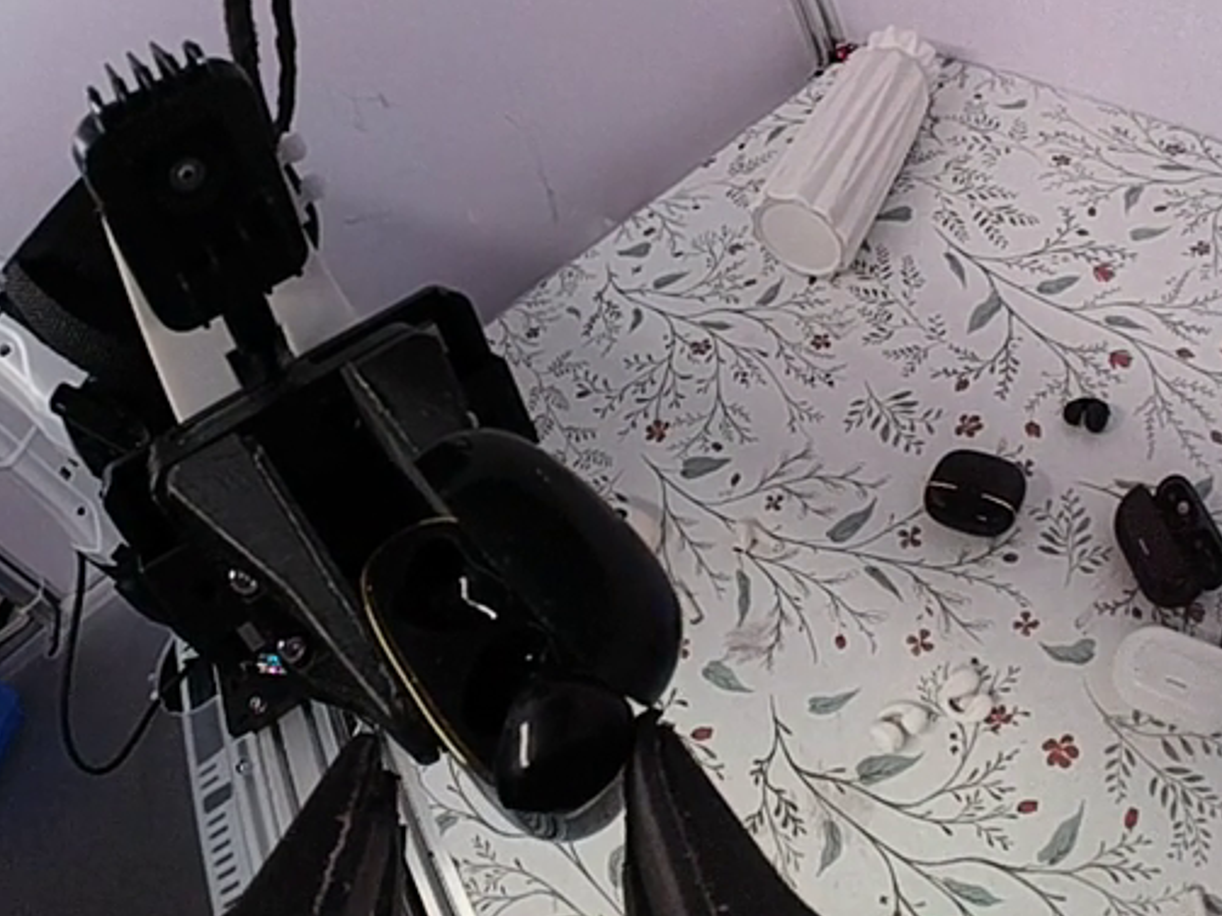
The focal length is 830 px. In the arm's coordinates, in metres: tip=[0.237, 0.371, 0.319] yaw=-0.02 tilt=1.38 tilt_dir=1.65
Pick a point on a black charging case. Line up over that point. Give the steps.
Black charging case: pixel (972, 496)
Where the gripper would land: (509, 764)
Error right in the image: about 0.119 m
Error up in the image: about 0.200 m
Image right, in the arm's axes = (cos(yaw), sin(yaw)) = (cos(-0.02), sin(-0.02)) = (1.000, -0.020)
Image up, in the arm's axes = (-sin(yaw), cos(yaw)) = (0.020, 1.000)
Move = error right * image right + error up * image up = 0.119 * (1.000, -0.020) + 0.200 * (0.020, 1.000) = (0.123, 0.198) m
Target = tip + move = (0.237, 0.371) + (0.123, 0.198) = (0.360, 0.569) m
Length of the move = sqrt(0.123^2 + 0.198^2) = 0.233 m
Lined up to begin with (within 0.02 m)? 0.233 >= 0.02, so no
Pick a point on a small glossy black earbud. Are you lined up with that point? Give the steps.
Small glossy black earbud: pixel (1092, 411)
Where the gripper would land: (509, 764)
Error right in the image: about 0.206 m
Error up in the image: about 0.227 m
Image right, in the arm's axes = (cos(yaw), sin(yaw)) = (cos(-0.02), sin(-0.02)) = (1.000, -0.020)
Image up, in the arm's axes = (-sin(yaw), cos(yaw)) = (0.020, 1.000)
Move = error right * image right + error up * image up = 0.206 * (1.000, -0.020) + 0.227 * (0.020, 1.000) = (0.211, 0.223) m
Target = tip + move = (0.237, 0.371) + (0.211, 0.223) = (0.448, 0.594) m
Length of the move = sqrt(0.211^2 + 0.223^2) = 0.307 m
Lined up (within 0.02 m)? 0.307 >= 0.02, so no
